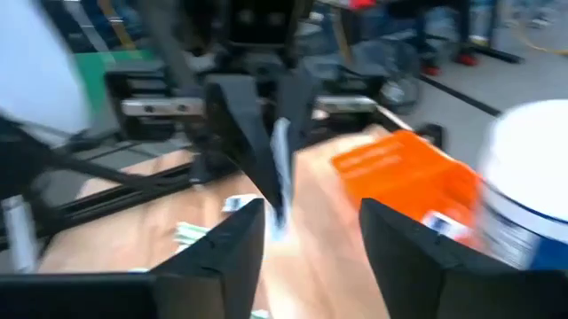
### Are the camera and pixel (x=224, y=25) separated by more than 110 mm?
Yes

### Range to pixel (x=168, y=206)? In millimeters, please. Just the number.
578

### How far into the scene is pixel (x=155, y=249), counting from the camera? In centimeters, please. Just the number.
49.1

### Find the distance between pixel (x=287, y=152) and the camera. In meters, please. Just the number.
0.149

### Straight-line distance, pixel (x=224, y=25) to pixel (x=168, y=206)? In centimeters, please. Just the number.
47.7

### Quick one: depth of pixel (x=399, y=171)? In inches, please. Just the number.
19.9

